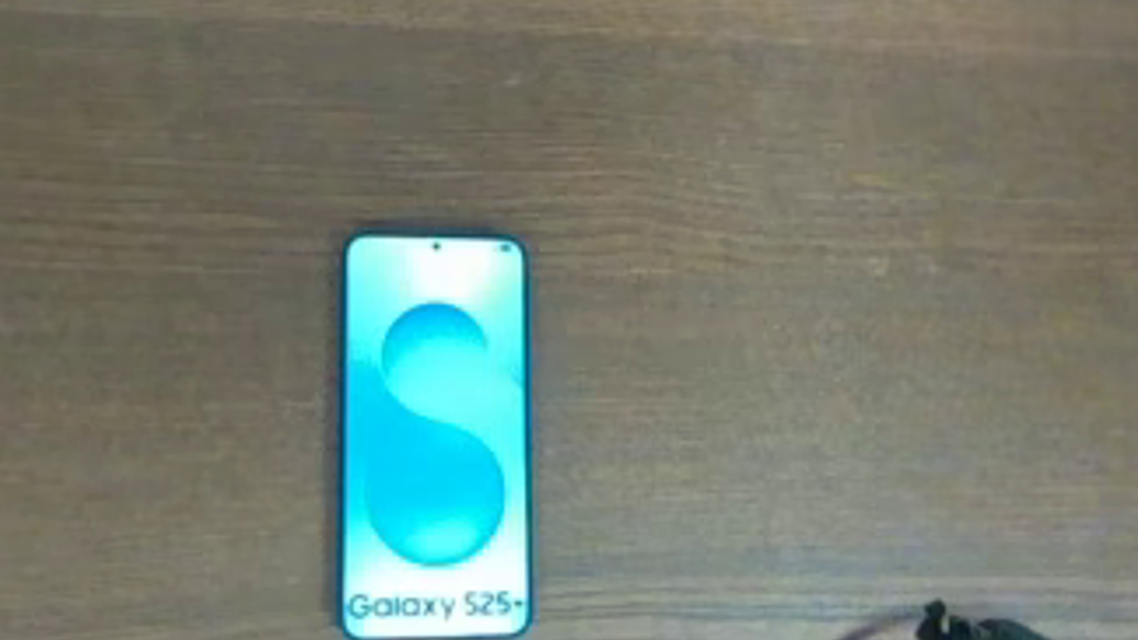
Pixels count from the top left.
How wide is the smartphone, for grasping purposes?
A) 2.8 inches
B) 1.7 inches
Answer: A) 2.8 inches
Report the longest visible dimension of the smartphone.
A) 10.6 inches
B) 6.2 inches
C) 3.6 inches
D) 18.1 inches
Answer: B) 6.2 inches
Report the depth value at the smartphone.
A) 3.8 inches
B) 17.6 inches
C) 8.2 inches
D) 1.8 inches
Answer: B) 17.6 inches
